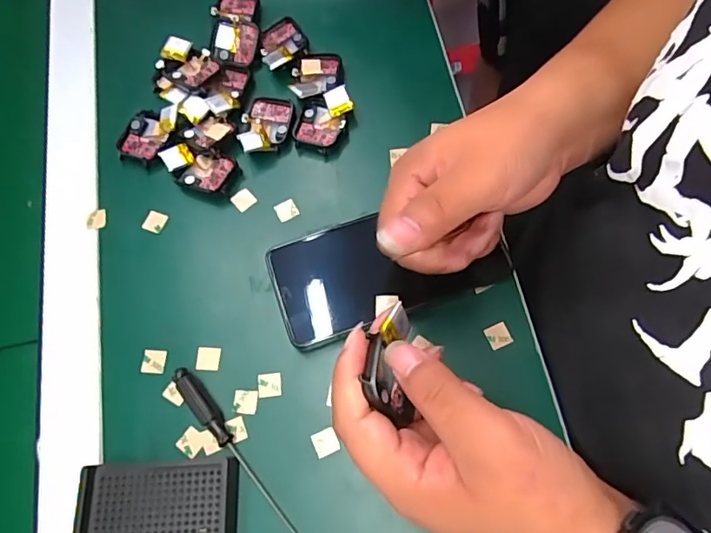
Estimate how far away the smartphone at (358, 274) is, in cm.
36.2
